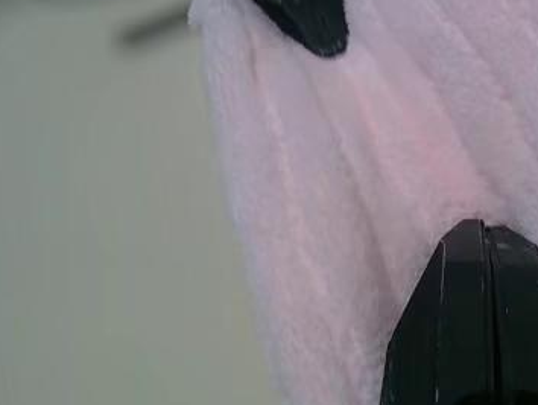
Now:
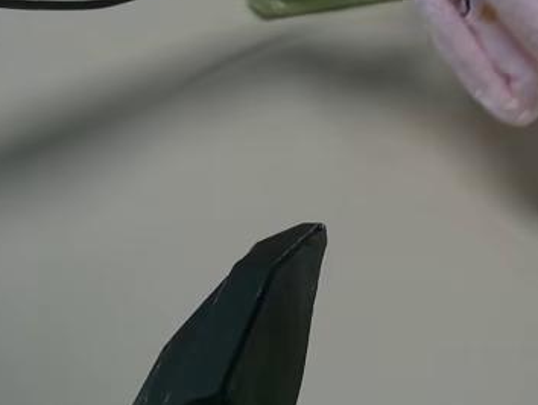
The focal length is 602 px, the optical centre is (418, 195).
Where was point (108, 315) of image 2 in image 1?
[5, 184]
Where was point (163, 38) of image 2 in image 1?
out of view
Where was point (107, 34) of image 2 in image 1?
out of view
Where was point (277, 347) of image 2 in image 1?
on the gripper
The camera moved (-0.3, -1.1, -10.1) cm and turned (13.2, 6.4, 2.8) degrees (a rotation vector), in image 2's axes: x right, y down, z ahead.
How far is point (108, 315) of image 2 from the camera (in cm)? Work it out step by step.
Match in image 1: (5, 184)
Lens distortion: small
Without the rotation = (5, 184) rotated by (-13.2, -6.4, -2.8) degrees = (-113, 355)
Disparity in x = -113 - 108 = -221 px
Pixels from centre = -113 - 418 = -531 px
Depth = (focal length * move right - pixels from centre * move ahead) / disparity = (602 * (-0.3) - (-531) * (-10.1)) / (-221) = (-180.6 - 5363.1) / (-221) = -5543.7 / (-221) = 25.1 cm
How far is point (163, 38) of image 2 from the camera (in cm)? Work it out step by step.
Match in image 1: out of view, so can't triangulate
Depth ~ 46.2 cm
